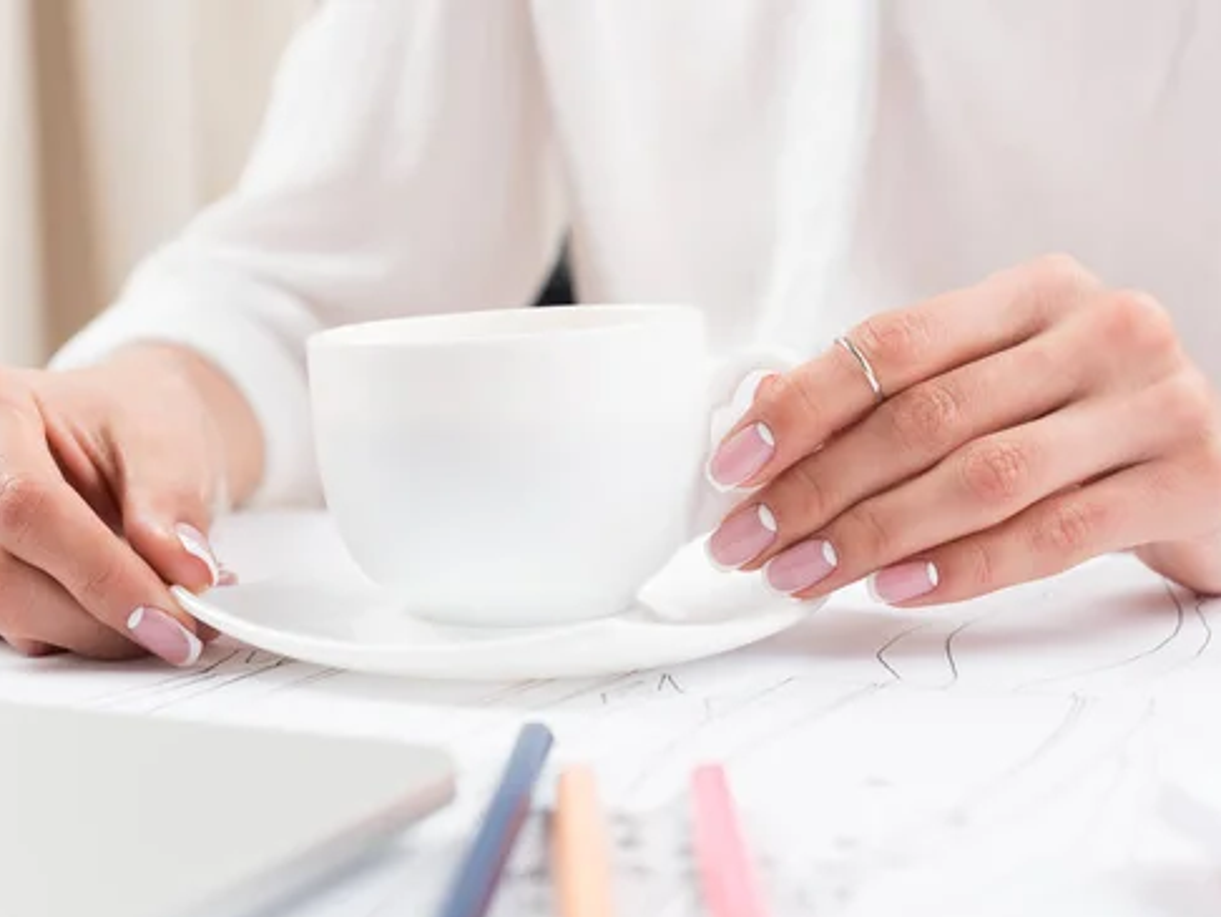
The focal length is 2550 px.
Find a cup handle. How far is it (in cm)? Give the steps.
Position in the image: (724, 418)
Edges: (694, 536), (752, 350)
Apparent size = √((752 − 694)² + (536 − 350)²) = 195 px
Physical size ≈ 4.7 cm
Depth = focal length × physical size ÷ apparent size = 2550 × 4.7 ÷ 195 = 61.5 cm
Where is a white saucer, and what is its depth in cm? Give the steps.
Position in the image: (420, 646)
Edges: (179, 601), (807, 616)
Apparent size = √((807 − 179)² + (616 − 601)²) = 628 px
Physical size ≈ 14.4 cm
Depth = focal length × physical size ÷ apparent size = 2550 × 14.4 ÷ 628 = 58.5 cm
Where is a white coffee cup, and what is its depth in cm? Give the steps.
Position in the image: (521, 455)
Edges: (320, 471), (782, 365)
Apparent size = √((782 − 320)² + (471 − 365)²) = 474 px
Physical size ≈ 10.7 cm
Depth = focal length × physical size ÷ apparent size = 2550 × 10.7 ÷ 474 = 57.6 cm
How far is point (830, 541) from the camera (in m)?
0.59
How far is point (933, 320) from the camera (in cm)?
60.5
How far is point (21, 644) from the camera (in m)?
0.62
